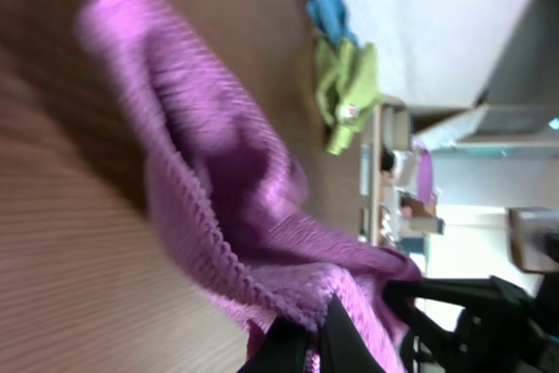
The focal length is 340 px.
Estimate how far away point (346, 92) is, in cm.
53.6
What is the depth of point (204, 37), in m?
0.265
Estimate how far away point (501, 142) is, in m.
2.135
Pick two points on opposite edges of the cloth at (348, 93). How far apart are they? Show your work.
Physical size ≈ 18.9 cm
Endpoints: (348, 41), (348, 145)
Size in pixels = 145 - 41 = 104 px
